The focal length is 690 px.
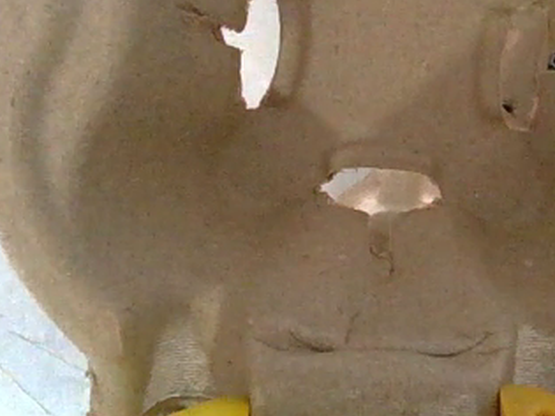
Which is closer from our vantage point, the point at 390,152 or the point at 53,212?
the point at 53,212

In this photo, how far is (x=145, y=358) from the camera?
0.094m

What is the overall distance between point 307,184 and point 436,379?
4.3cm

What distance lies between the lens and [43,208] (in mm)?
89

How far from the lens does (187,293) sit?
0.313 ft

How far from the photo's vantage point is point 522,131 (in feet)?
0.368

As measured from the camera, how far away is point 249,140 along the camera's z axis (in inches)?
4.60

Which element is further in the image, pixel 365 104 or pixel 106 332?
pixel 365 104

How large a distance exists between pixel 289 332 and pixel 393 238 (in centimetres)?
2.5

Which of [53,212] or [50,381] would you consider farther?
[50,381]

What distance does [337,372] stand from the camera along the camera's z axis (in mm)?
87

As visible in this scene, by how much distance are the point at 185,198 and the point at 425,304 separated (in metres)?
0.039

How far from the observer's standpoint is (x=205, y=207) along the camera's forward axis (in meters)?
0.108

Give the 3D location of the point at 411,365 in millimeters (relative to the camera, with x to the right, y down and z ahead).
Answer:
(17, 20, 86)

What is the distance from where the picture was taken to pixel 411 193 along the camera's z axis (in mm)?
120

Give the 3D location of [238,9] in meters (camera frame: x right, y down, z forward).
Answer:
(-0.006, -0.032, 0.110)

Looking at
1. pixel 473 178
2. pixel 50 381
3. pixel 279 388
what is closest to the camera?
pixel 279 388

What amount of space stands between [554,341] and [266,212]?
4.8 centimetres

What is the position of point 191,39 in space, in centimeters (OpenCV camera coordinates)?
(-1.2, -2.5, 10.2)

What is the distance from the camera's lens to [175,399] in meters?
0.095

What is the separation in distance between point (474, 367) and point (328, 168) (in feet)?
0.148

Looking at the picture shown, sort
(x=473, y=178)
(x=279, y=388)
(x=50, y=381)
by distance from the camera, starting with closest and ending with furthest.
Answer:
(x=279, y=388) < (x=473, y=178) < (x=50, y=381)

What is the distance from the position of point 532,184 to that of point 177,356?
0.062m
